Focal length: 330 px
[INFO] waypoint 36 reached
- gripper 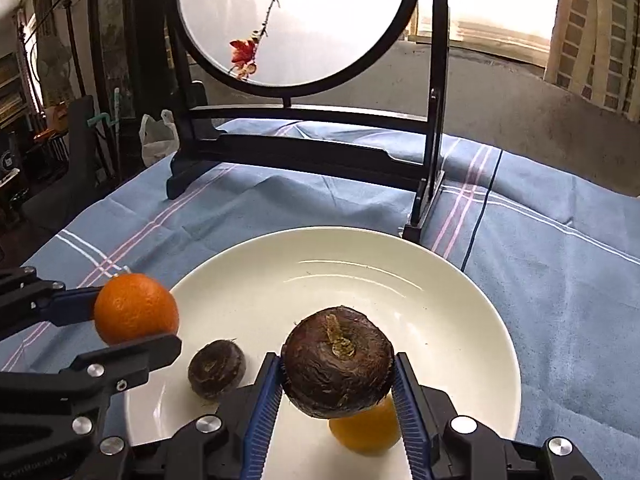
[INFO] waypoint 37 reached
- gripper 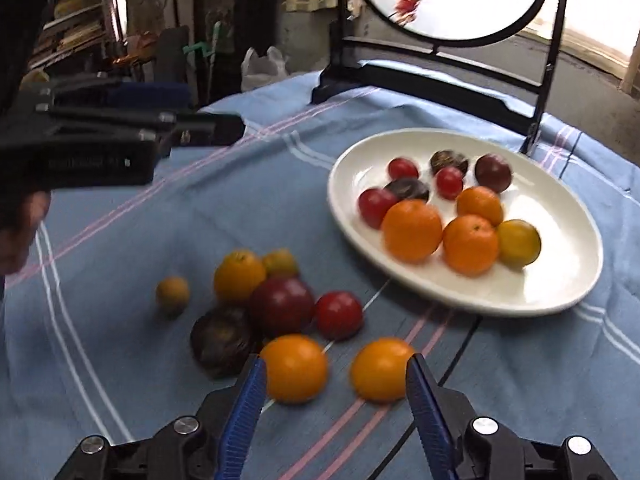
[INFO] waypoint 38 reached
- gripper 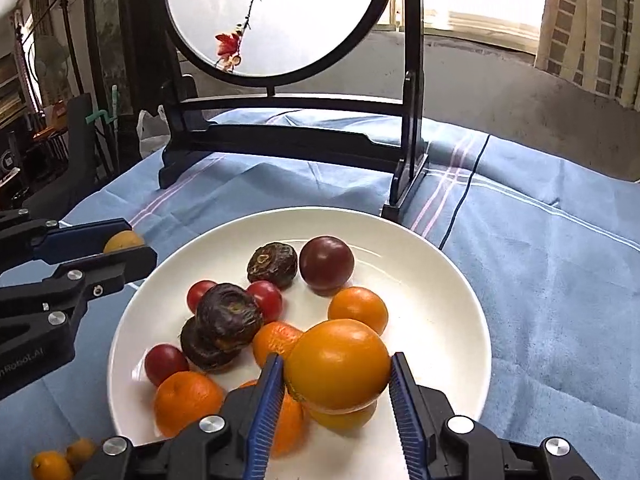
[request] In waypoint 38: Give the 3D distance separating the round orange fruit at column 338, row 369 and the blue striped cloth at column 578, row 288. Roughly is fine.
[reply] ~0.26 m
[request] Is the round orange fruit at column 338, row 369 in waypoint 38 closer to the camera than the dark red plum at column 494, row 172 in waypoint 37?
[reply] yes
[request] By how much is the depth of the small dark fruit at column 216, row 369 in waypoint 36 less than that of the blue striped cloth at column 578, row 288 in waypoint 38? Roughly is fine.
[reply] 0.05 m
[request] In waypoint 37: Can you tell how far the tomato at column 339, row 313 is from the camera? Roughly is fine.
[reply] ~0.20 m
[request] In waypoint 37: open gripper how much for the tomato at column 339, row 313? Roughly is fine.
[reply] ~0.03 m
